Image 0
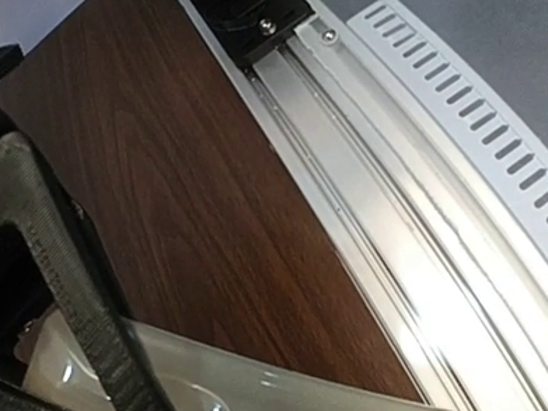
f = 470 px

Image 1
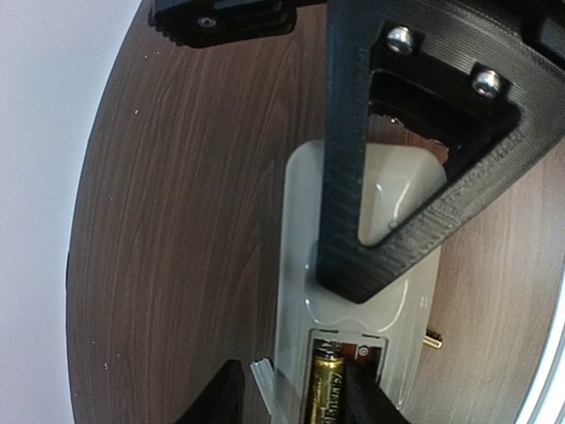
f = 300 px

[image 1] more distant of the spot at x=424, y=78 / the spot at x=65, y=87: spot at x=65, y=87
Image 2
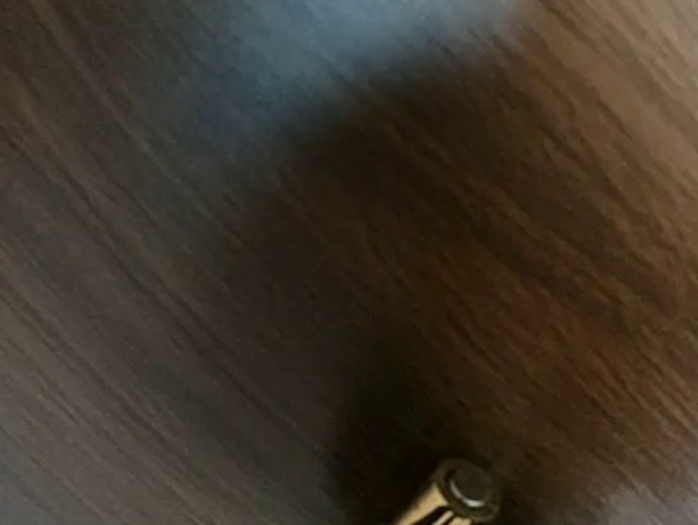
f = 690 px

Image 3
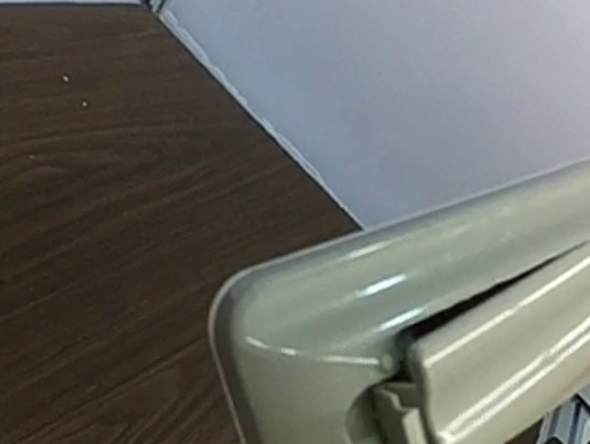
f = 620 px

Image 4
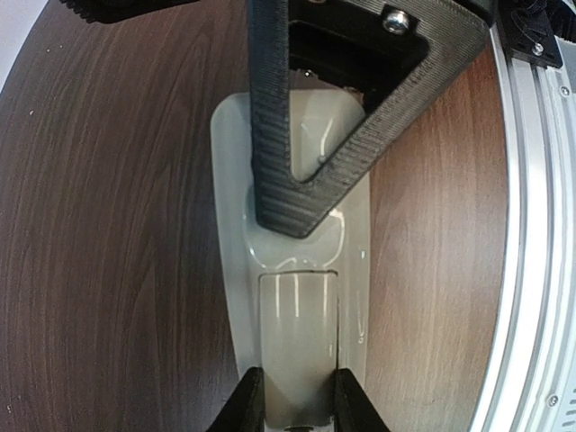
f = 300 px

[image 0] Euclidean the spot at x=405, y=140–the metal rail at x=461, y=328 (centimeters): 10.9
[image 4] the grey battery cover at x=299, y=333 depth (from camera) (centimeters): 8.8
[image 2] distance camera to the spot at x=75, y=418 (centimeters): 10.8
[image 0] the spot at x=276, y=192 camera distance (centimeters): 28.6
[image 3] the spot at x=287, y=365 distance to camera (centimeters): 8.7
